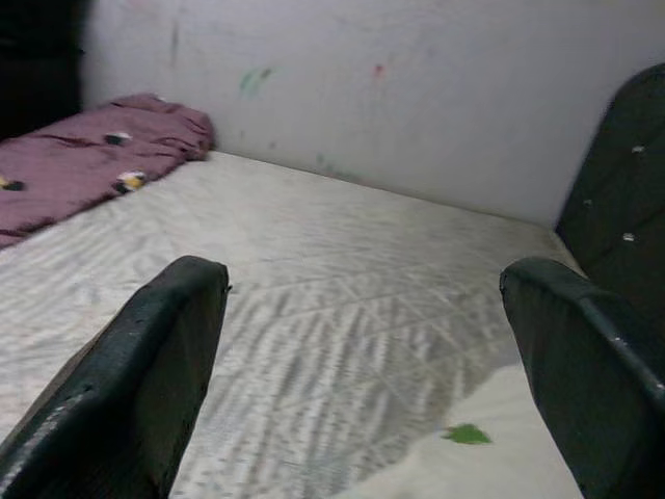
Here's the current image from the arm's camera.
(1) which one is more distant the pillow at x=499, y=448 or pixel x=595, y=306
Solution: The pillow at x=499, y=448
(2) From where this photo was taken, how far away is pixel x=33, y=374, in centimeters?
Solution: About 57.1 centimeters
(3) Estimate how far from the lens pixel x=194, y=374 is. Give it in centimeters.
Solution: About 8.1 centimeters
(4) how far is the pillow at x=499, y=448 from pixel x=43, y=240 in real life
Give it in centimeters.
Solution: About 89.2 centimeters
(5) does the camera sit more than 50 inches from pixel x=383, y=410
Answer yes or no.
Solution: No
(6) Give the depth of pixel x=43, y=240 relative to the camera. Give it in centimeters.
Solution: About 85.4 centimeters
